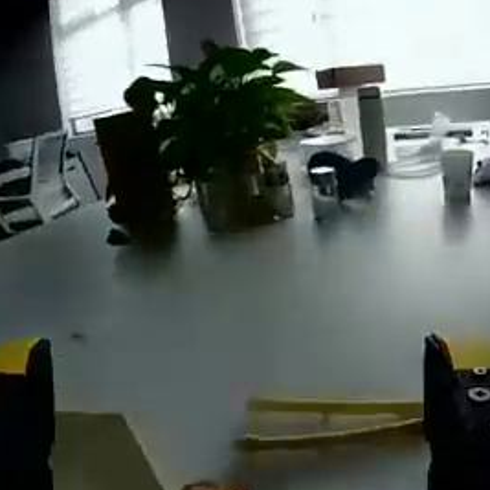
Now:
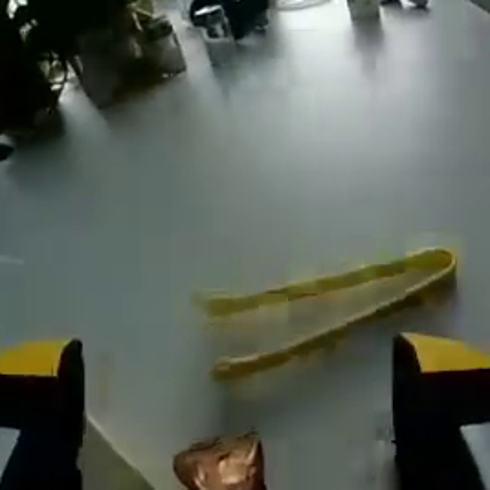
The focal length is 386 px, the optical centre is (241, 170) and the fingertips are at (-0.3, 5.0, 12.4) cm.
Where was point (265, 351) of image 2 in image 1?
[282, 437]
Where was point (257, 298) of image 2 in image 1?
[291, 404]
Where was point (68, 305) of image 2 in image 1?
[138, 382]
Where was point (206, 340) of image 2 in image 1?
[240, 425]
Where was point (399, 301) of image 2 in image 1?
[401, 426]
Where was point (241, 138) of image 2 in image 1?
[324, 287]
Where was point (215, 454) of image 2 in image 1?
out of view
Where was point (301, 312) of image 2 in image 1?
[320, 422]
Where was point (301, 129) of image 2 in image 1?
[371, 291]
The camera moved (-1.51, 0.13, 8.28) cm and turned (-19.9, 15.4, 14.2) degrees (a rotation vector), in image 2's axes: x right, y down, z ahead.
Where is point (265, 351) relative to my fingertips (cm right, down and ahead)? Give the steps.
Same point in image 1: (282, 437)
Lens distortion: too large to triangulate
Depth ≈ 18.5 cm
Right of the camera ≈ 1.3 cm
Down from the camera ≈ 9.4 cm
Offset = (right, down, depth) − fingertips = (1.3, 9.4, 18.5) − (-0.3, 5.0, 12.4) = (1.6, 4.4, 6.1) cm
Between the fingers? no
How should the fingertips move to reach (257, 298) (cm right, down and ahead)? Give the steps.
Same point in image 1: (291, 404)
Lens distortion: too large to triangulate
Depth ≈ 20.8 cm
Right of the camera ≈ 0.9 cm
Down from the camera ≈ 7.1 cm
Offset = (right, down, depth) − fingertips = (0.9, 7.1, 20.8) − (-0.3, 5.0, 12.4) = (1.2, 2.1, 8.4) cm
Between the fingers? no
